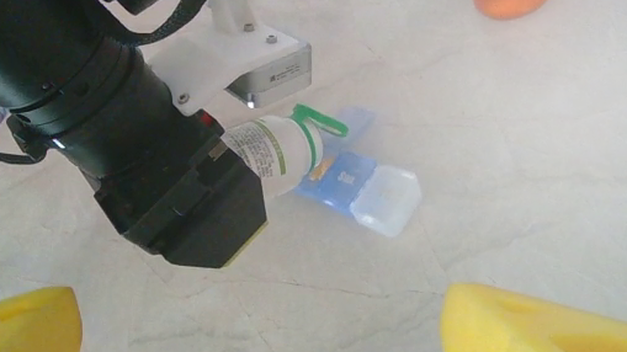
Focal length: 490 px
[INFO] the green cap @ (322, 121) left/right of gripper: right
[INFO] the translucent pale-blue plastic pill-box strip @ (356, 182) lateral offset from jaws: 0.065 meters right
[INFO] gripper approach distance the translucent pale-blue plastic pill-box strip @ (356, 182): 0.195 meters
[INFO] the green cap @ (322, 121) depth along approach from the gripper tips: 0.220 meters
